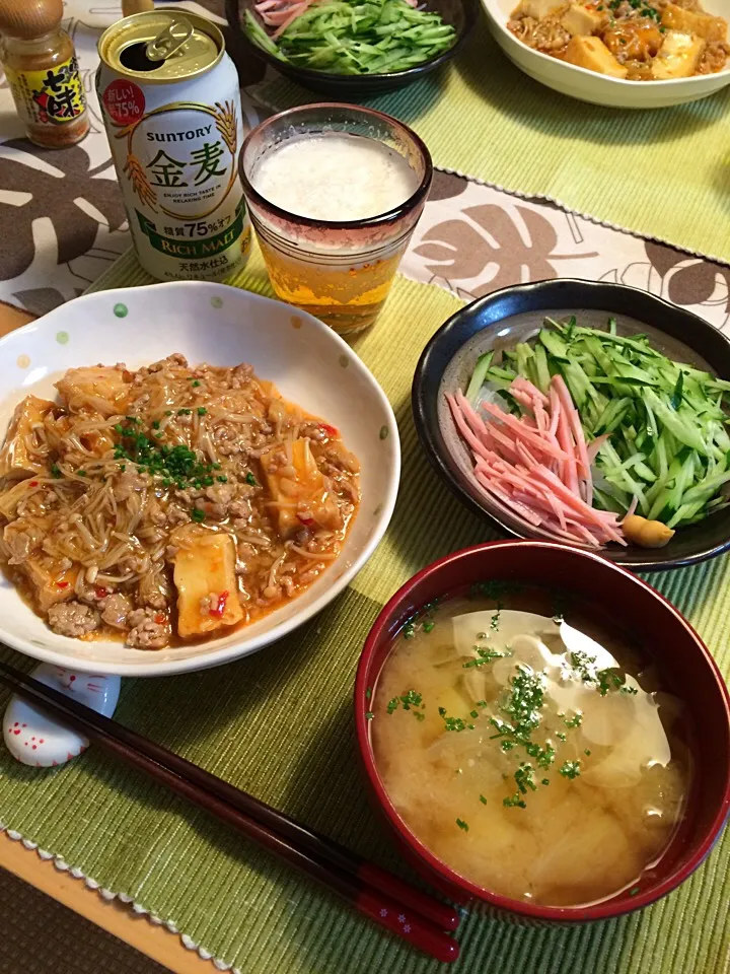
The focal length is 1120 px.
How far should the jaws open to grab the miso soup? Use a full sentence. The miso soup is roughly 9.9cm across.
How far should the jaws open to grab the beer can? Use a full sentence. The beer can is roughly 5.7cm across.
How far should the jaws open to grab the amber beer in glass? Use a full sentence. The amber beer in glass is roughly 7.5cm across.
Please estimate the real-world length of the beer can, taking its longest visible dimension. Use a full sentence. The estimate for the length of the beer can is 11.7cm.
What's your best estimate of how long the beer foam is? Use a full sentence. The true length of the beer foam, not its pixel size, is 7.7cm.
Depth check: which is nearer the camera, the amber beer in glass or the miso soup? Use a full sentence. Of the amber beer in glass and the miso soup, the lower depth value goes to the miso soup.
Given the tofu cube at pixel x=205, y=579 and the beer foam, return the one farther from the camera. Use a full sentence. Depth comparison of the tofu cube at pixel x=205, y=579 and the beer foam: the farther is the beer foam.
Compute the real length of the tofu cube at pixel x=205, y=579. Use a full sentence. Tip to tip, the tofu cube at pixel x=205, y=579 measures about 4.1cm.
